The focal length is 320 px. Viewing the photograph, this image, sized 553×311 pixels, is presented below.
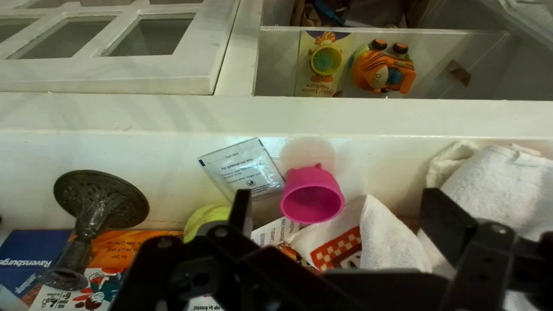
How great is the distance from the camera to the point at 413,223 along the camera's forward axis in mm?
355

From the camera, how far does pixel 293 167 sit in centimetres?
30.4

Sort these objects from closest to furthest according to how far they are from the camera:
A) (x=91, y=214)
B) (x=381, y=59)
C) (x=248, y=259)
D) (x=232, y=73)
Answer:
1. (x=248, y=259)
2. (x=91, y=214)
3. (x=232, y=73)
4. (x=381, y=59)

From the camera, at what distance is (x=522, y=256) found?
110mm

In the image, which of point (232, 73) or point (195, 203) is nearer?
point (195, 203)

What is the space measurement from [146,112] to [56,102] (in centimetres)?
9.3

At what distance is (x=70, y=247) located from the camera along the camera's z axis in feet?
0.94

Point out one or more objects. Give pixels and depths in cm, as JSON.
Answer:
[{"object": "towel", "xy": [499, 188], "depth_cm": 26.9}, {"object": "bowl", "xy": [312, 197], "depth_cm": 32.2}, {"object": "packet", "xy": [242, 168], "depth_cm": 30.0}]

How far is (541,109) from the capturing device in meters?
0.31

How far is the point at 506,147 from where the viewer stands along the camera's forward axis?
26.2 cm

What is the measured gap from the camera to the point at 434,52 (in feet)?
2.07

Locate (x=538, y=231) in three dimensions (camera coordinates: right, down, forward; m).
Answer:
(0.223, 0.063, 0.271)

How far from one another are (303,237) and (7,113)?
0.31 metres

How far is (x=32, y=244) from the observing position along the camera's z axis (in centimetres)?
35.9

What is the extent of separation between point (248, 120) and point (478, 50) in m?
0.57

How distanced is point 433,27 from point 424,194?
2.718 feet

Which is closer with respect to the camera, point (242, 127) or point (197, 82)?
point (242, 127)

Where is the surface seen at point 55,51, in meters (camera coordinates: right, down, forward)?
(-0.340, -0.163, 0.484)
